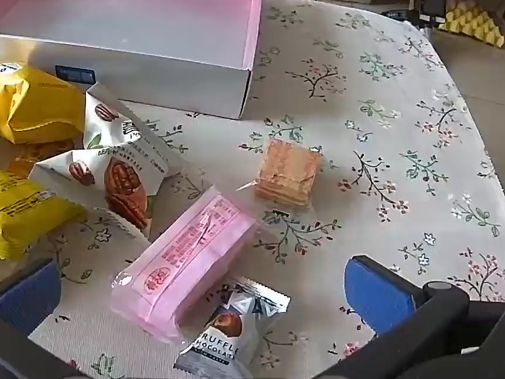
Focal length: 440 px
Query: What's the distance from my viewpoint to the rectangular pink plastic-wrapped wafer pack @ column 194, row 253? [centimeters] No need to be exact. Digits only.
Result: 22
Query: Can you tell whether the rectangular pink plastic-wrapped wafer pack @ column 194, row 253 is broader than 2 centimeters? Reply YES or NO.
Result: YES
